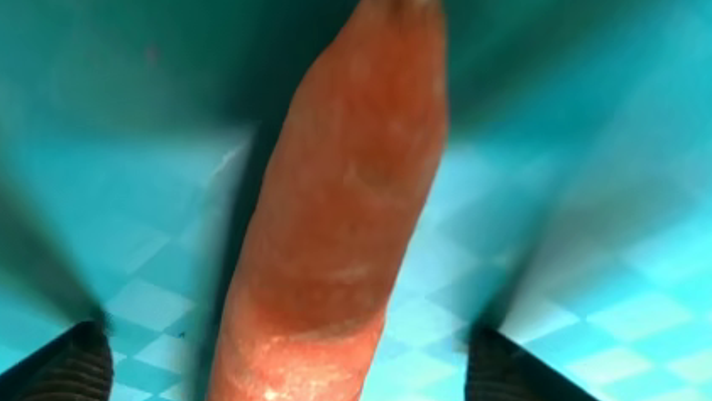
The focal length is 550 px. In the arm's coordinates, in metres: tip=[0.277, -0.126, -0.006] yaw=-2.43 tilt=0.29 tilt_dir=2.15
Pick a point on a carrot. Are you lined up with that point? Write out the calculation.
Carrot: pixel (354, 161)
Where the gripper would land: (287, 336)
Offset right in the image ≈ 0.007 m
Offset up in the image ≈ 0.059 m
Image right, in the arm's axes = (cos(yaw), sin(yaw)) = (cos(-2.43), sin(-2.43)) = (-0.757, -0.653)
Image up, in the arm's axes = (-sin(yaw), cos(yaw)) = (0.653, -0.757)
Move = offset right × image right + offset up × image up = 0.007 × (-0.757, -0.653) + 0.059 × (0.653, -0.757) = (0.033, -0.049) m
Target = tip + move = (0.277, -0.126) + (0.033, -0.049) = (0.310, -0.175) m
Length of the move = √(0.033² + (-0.049)²) = 0.059 m
Lined up (within 0.02 m)? 0.059 ≥ 0.02, so no
